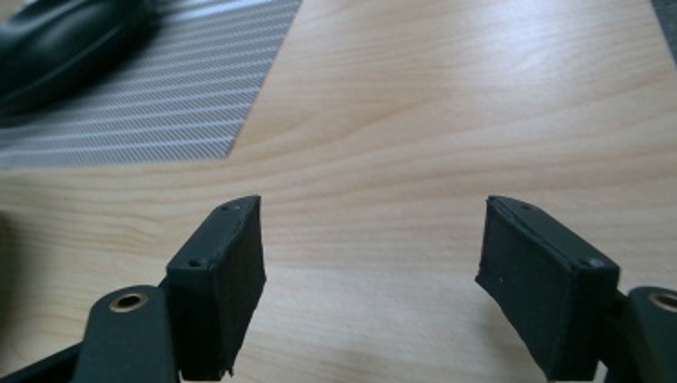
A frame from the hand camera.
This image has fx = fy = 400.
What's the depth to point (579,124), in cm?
14.5 centimeters
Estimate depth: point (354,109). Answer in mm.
190 millimeters
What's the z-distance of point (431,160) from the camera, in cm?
15.7 centimeters
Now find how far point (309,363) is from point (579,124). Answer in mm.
129 millimeters
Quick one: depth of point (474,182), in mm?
145 millimeters
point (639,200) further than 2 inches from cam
yes
